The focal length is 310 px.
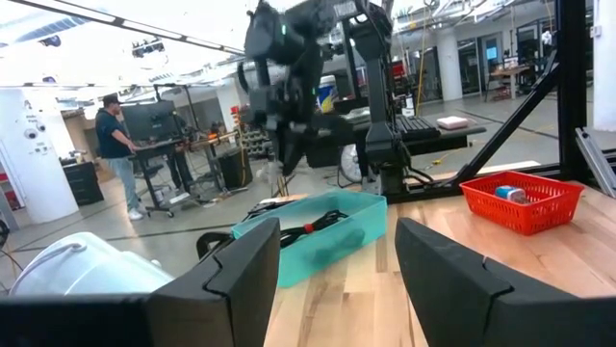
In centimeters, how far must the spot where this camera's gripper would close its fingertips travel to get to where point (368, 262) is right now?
43.1

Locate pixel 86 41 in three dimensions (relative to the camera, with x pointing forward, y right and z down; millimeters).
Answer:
(4340, -3163, -1896)

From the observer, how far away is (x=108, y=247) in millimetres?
358

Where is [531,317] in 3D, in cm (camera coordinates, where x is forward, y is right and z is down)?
(5.0, 3.6, 2.3)

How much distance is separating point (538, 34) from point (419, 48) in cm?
162.0

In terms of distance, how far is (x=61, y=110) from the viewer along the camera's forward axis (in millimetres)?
4510

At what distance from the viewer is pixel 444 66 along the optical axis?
4.106m

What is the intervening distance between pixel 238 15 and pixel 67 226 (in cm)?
364.2

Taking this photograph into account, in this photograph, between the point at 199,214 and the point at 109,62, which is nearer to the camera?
the point at 199,214

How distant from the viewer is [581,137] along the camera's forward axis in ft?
1.984

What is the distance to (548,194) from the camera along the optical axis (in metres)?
0.540

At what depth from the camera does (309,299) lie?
456 millimetres

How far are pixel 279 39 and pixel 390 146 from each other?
0.369 meters

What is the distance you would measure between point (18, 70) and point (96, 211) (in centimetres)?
210.3

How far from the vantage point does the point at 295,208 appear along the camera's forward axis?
0.711 m

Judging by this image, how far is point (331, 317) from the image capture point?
40.9 centimetres

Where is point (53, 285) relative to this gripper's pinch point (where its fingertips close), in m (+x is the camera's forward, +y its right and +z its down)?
(0.195, -0.265, 0.089)

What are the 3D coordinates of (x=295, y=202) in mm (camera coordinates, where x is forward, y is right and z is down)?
(711, -36, 60)

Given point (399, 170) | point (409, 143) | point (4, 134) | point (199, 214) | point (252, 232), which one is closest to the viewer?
point (252, 232)

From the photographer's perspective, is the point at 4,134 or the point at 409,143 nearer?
the point at 409,143

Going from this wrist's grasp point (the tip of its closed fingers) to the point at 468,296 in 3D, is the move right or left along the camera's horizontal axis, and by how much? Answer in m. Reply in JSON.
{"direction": "right", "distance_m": 0.023}

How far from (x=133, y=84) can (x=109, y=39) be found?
2.220 ft

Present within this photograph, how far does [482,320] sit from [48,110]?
5.805 metres

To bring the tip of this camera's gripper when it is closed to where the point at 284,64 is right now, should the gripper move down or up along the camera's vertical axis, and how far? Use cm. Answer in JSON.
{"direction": "up", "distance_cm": 17.5}

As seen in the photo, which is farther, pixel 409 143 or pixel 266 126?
pixel 409 143

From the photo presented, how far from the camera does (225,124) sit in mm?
4688

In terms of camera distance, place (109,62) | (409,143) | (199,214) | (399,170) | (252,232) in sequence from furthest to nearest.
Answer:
(109,62) → (199,214) → (409,143) → (399,170) → (252,232)
